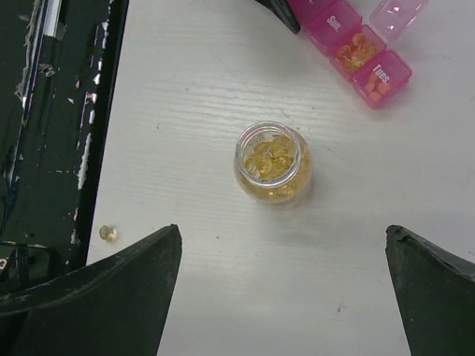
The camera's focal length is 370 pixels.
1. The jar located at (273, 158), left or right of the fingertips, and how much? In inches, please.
0.2 inches left.
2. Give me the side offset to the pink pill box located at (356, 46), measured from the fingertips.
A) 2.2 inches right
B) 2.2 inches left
A) 2.2 inches right
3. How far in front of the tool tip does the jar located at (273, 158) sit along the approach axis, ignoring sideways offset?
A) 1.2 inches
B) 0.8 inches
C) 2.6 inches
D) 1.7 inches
C) 2.6 inches
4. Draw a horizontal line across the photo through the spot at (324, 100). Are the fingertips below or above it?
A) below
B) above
A) below
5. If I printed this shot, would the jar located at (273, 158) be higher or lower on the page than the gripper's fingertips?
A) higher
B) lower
A) higher
